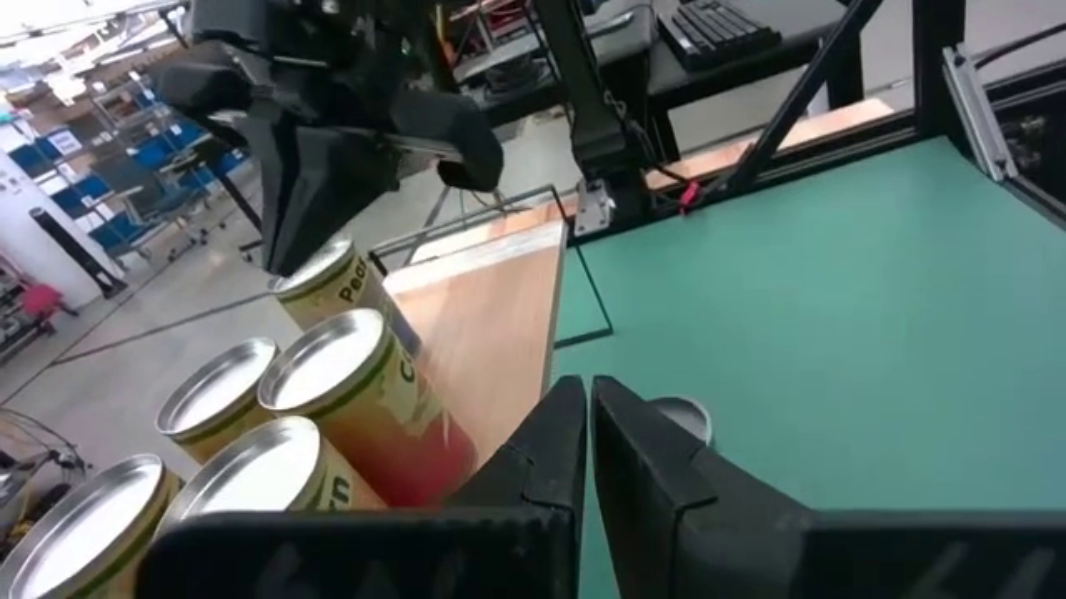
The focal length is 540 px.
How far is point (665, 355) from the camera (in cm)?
52.2
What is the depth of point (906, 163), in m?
0.60
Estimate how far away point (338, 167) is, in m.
0.27
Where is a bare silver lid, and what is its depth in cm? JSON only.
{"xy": [327, 355], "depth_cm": 25.9}
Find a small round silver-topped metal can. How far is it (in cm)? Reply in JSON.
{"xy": [212, 413], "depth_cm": 25.5}
